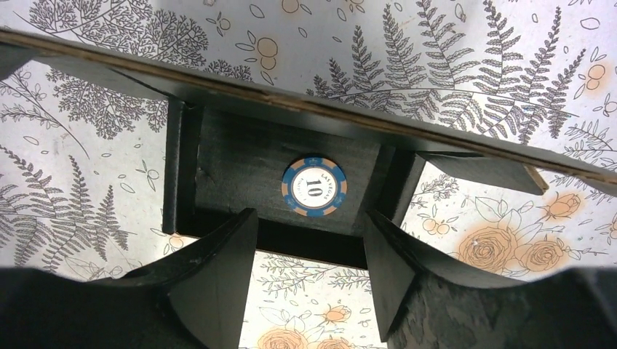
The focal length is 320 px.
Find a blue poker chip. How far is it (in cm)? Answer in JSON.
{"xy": [313, 187], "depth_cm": 19.2}
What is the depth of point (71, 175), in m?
0.196
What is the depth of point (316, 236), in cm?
20.4
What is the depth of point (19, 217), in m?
0.207
